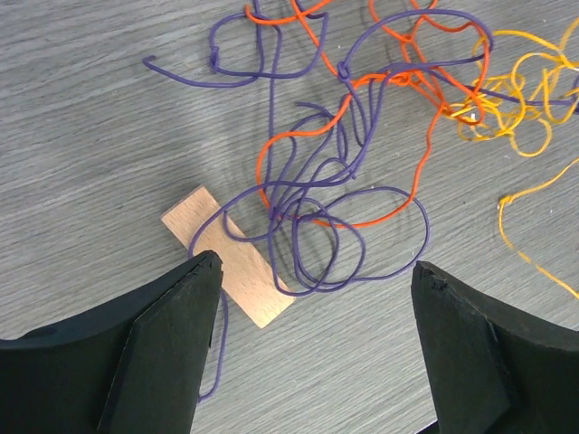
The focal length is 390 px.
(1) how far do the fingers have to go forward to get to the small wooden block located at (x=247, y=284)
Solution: The small wooden block located at (x=247, y=284) is 1.8 cm ahead.
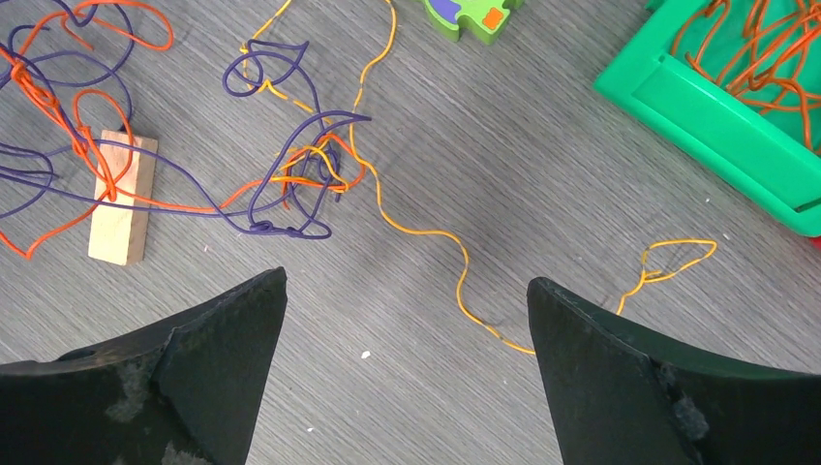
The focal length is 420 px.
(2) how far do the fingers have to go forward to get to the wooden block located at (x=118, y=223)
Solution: The wooden block located at (x=118, y=223) is 7.4 cm ahead.
